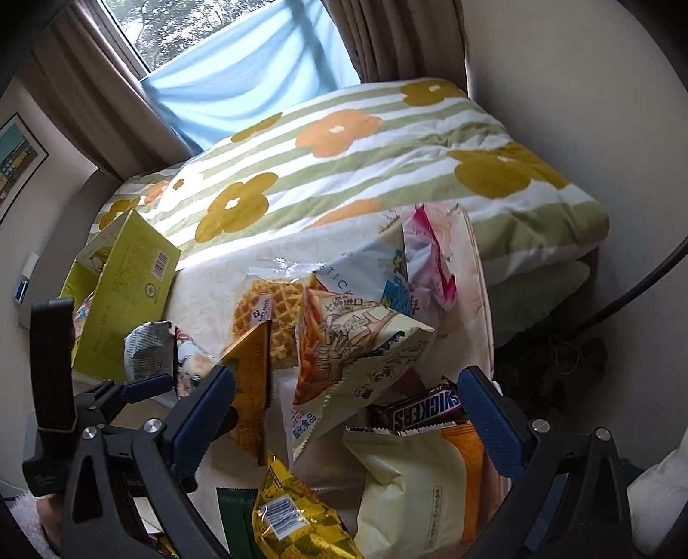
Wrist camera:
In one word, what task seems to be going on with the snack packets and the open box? Sorting
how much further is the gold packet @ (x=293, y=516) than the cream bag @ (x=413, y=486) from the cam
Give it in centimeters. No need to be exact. 2 centimeters
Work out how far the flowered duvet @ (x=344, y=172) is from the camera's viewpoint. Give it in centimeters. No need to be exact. 64 centimeters
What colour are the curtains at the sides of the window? Brown
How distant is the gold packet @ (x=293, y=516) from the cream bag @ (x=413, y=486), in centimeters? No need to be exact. 9 centimeters
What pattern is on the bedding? It has green and white stripes with large mustard and orange flowers.
